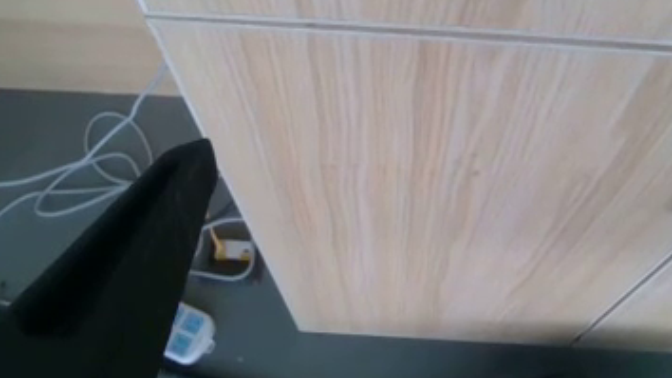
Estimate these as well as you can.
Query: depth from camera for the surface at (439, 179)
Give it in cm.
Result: The surface at (439, 179) sits about 47.2 centimeters away.
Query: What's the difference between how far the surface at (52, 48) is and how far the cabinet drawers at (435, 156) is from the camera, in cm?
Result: 58.4 centimeters more distance.
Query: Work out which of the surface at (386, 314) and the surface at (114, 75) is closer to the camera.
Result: That's the surface at (386, 314).
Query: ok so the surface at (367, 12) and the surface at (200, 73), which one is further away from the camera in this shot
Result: The surface at (200, 73) is the more distant one.
